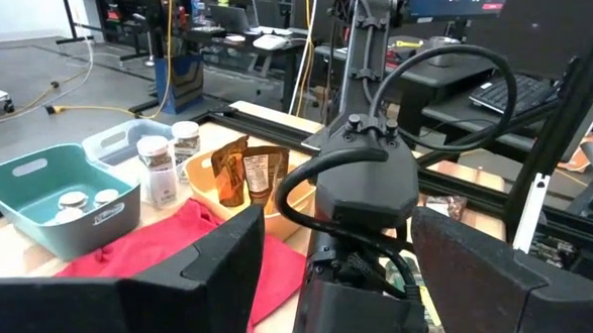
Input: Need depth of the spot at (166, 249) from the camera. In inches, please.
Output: 18 in
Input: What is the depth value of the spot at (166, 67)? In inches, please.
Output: 111 in
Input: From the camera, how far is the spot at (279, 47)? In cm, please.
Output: 217 cm
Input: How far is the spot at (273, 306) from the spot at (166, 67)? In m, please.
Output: 2.84 m
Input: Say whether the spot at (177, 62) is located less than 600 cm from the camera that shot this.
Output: yes
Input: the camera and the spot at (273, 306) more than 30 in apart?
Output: no
